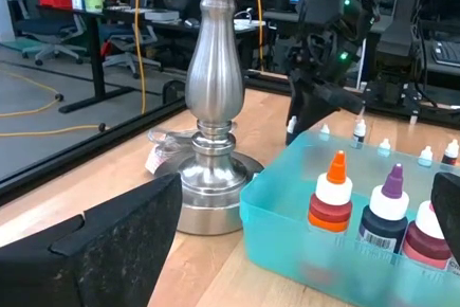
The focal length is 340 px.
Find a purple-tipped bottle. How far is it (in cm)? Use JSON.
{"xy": [384, 223], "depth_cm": 25.2}
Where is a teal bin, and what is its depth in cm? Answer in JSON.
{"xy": [372, 277], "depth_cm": 25.5}
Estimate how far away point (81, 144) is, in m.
0.442
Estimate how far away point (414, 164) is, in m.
0.410
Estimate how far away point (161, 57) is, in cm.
361.5
